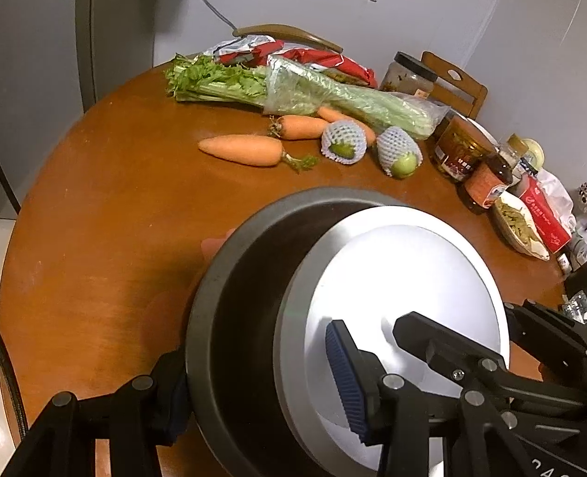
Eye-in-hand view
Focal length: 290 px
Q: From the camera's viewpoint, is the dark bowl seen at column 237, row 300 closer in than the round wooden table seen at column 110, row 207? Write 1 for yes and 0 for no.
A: 1
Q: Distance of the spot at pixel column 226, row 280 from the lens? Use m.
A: about 0.100m
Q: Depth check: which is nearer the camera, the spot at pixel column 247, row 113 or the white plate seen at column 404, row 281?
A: the white plate seen at column 404, row 281
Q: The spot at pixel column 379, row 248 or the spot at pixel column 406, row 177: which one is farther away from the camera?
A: the spot at pixel column 406, row 177
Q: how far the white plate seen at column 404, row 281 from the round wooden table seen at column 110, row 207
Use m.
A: about 0.240m
